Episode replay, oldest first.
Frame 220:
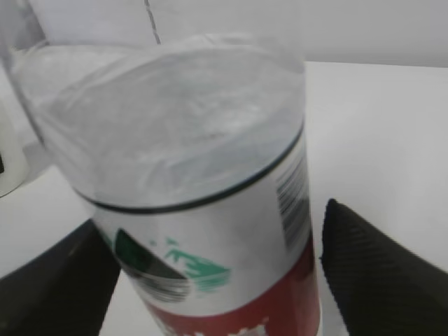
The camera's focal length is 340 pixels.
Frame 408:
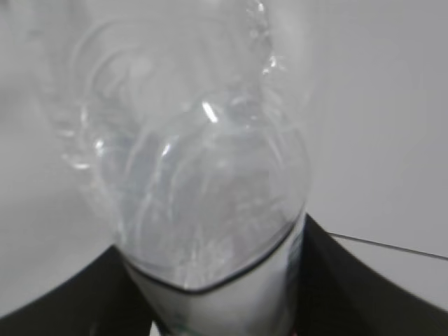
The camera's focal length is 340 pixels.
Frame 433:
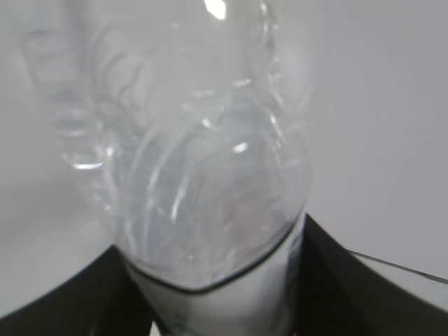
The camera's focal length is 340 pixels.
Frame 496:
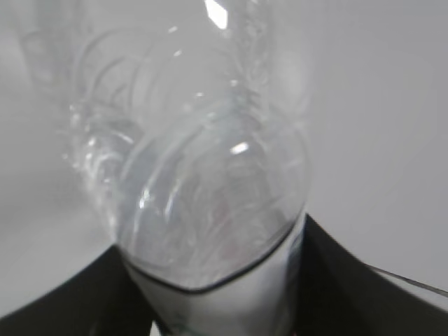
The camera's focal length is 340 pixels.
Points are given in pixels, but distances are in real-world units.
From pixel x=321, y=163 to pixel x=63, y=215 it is 22.0 centimeters.
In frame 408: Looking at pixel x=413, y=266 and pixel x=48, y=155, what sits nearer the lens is pixel x=48, y=155.
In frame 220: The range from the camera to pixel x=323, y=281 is 17.8 centimeters.
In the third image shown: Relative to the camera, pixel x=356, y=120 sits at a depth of 29.8 centimeters.
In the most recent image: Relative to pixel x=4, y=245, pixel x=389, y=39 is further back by 5.0 centimeters.
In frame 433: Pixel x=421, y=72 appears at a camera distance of 27.0 centimeters.
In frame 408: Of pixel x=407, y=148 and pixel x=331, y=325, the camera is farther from pixel x=407, y=148.
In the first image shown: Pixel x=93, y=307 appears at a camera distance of 9.7 centimeters.
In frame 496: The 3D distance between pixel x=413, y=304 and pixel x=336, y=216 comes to 25.8 centimeters.
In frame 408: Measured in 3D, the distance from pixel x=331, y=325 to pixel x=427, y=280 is 27.7 centimeters.
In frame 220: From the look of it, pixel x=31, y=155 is 34.5 centimeters from the camera.
